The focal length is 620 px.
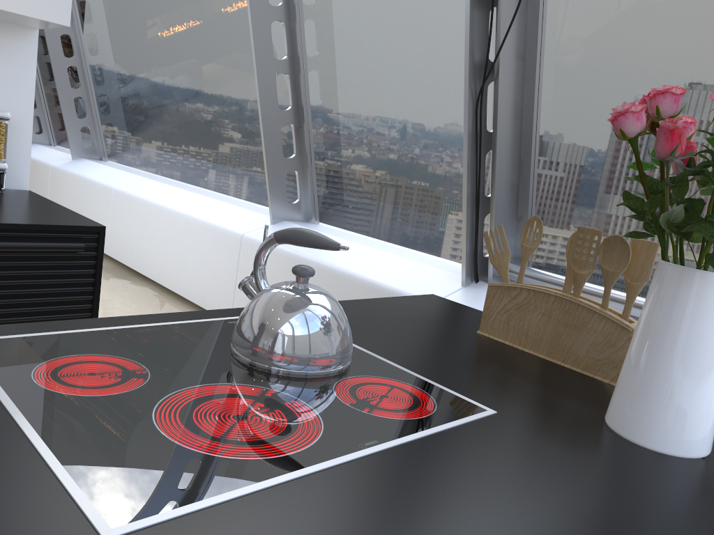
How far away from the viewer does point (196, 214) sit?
4.28m

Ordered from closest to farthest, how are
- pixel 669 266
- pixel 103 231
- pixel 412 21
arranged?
pixel 669 266 < pixel 103 231 < pixel 412 21

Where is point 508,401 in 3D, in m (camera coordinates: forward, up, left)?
(1.07, -0.23, -0.26)

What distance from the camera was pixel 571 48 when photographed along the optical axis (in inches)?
98.6

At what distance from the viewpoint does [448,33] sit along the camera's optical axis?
9.56 ft

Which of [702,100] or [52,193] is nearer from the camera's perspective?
[702,100]

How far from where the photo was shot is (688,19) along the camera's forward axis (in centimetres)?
217

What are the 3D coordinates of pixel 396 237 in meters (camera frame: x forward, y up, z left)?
(3.59, 0.17, -0.23)

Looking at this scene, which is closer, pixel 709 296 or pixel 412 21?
pixel 709 296

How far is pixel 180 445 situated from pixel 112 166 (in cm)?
578

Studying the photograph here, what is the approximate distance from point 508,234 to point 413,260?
56 centimetres

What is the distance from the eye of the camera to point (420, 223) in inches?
134

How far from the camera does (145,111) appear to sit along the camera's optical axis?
5502 mm

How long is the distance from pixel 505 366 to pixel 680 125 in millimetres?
575

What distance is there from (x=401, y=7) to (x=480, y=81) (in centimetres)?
76

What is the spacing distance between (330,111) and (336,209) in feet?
1.99

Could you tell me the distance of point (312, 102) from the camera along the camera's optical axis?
149 inches

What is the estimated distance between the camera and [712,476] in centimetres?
90

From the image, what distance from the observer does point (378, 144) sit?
11.4 ft

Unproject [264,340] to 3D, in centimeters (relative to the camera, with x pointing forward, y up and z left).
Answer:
(103, -12, 15)

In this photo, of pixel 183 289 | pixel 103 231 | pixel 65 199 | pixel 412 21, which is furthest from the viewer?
pixel 65 199

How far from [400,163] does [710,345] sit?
8.45 ft
